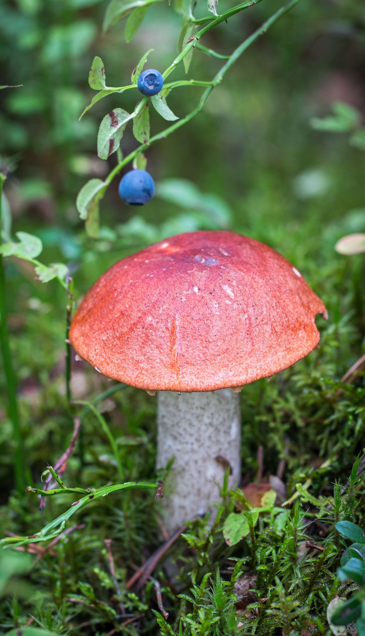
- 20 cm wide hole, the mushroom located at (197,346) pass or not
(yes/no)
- Yes.
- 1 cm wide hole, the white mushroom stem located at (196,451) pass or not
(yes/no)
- No.
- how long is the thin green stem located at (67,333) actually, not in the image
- 3.3 cm.
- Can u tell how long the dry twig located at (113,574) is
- 2.1 cm.
